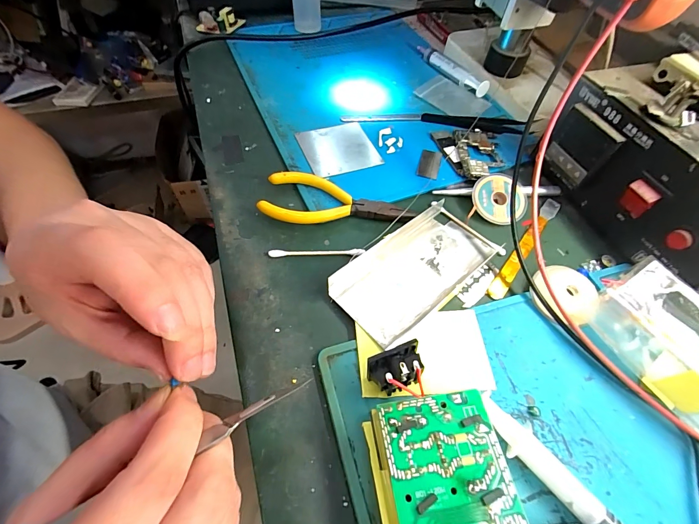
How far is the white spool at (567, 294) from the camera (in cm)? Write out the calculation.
Edges: (531, 295), (598, 295)
Actual span across the view ≈ 4.7 cm
Apparent span = 598 - 531 = 67 px
Focal length ≈ 330 px
Distance = focal length · actual span / apparent span = 330 · 4.7 / 67 = 23.1 cm
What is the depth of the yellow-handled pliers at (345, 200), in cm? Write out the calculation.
Edges: (257, 202), (415, 215)
Actual span across the view ≈ 13.0 cm
Apparent span = √((415 - 257)² + (215 - 202)²) = 159 px
Distance = focal length · actual span / apparent span = 330 · 13.0 / 159 = 27.0 cm
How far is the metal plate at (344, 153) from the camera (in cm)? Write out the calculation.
Edges: (295, 135), (383, 162)
Actual span across the view ≈ 8.8 cm
Apparent span = √((383 - 295)² + (162 - 135)²) = 92 px
Distance = focal length · actual span / apparent span = 330 · 8.8 / 92 = 31.6 cm
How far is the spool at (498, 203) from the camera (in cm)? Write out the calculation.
Edges: (471, 199), (527, 199)
Actual span across the view ≈ 4.7 cm
Apparent span = 527 - 471 = 56 px
Distance = focal length · actual span / apparent span = 330 · 4.7 / 56 = 27.7 cm
